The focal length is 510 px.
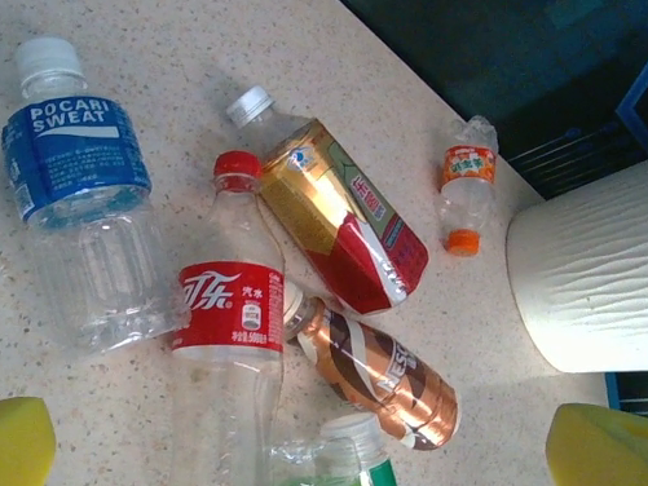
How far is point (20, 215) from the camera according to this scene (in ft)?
0.745

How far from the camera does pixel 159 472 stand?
26.4 cm

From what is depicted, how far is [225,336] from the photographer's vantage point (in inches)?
9.97

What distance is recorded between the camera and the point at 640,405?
29.91 inches

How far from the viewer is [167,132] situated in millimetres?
330

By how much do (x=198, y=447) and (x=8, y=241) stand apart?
0.477 ft

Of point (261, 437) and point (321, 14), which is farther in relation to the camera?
point (321, 14)

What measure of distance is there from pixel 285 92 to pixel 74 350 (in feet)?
0.895

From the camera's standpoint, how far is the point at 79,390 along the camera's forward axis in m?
0.247

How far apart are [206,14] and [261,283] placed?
240 mm

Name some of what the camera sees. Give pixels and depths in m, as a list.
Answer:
- red-labelled bottle [230, 308]: 0.258 m
- blue-labelled bottle [79, 166]: 0.218 m

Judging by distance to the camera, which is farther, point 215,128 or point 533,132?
point 533,132

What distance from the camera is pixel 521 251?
62.3 cm

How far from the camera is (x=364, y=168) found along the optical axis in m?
0.477

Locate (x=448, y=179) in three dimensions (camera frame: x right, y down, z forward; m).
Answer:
(0.130, -0.067, 0.540)

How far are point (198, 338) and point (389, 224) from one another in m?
0.168

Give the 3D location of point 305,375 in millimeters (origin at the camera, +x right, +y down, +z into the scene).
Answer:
(-13, 94, 356)

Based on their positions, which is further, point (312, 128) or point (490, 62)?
point (490, 62)
